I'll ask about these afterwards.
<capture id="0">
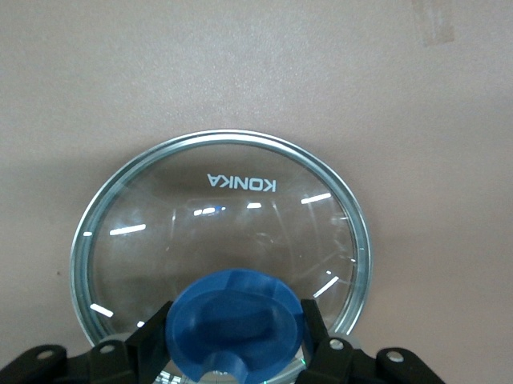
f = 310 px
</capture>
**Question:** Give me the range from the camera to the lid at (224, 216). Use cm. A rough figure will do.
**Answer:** 18 centimetres.

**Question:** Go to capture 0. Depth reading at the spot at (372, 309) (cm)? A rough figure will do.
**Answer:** 21 centimetres.

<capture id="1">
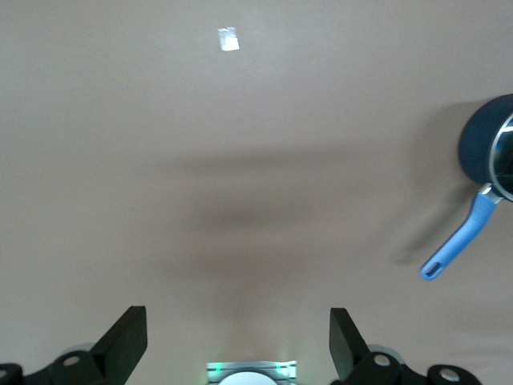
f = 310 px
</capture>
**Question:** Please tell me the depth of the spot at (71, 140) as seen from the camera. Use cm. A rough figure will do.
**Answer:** 52 centimetres.

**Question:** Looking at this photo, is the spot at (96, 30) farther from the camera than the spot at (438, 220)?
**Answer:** Nope.

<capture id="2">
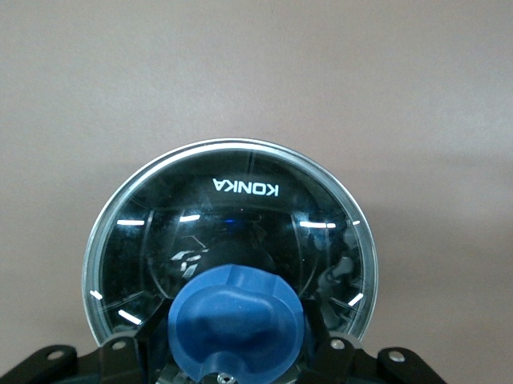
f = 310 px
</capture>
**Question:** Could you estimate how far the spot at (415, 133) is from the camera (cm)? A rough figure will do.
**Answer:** 27 centimetres.

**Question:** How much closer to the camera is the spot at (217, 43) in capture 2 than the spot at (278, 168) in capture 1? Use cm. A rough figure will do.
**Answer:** 29 centimetres.

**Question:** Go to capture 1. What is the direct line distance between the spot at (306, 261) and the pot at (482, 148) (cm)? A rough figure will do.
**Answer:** 34 centimetres.

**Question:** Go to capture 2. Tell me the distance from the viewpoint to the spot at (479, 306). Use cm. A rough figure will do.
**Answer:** 30 centimetres.

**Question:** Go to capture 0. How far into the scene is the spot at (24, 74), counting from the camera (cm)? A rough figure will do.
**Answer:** 15 centimetres.

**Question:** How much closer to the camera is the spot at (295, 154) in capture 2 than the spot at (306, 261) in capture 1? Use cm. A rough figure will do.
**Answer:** 42 centimetres.

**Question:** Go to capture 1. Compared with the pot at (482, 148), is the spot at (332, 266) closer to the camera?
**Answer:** Nope.

